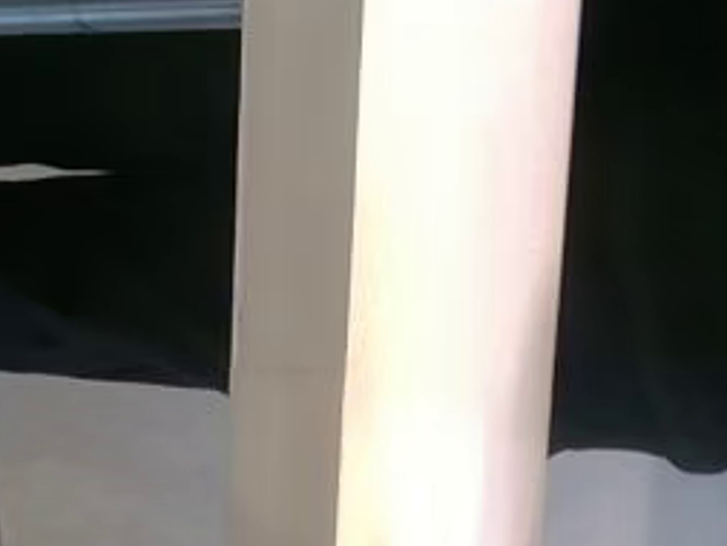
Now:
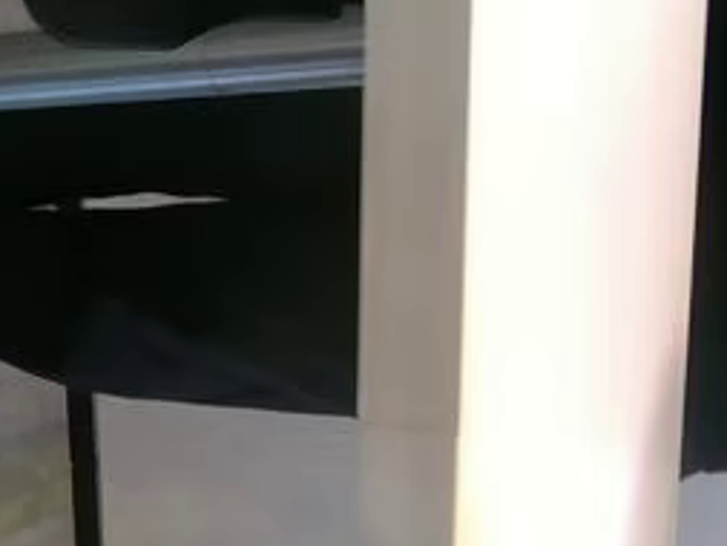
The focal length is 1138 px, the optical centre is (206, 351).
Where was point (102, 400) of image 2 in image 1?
out of view
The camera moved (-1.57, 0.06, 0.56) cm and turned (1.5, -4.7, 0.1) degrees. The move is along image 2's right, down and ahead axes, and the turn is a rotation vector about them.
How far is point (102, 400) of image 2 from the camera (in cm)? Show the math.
In image 1: out of view, so can't triangulate
Depth ≈ 153.4 cm
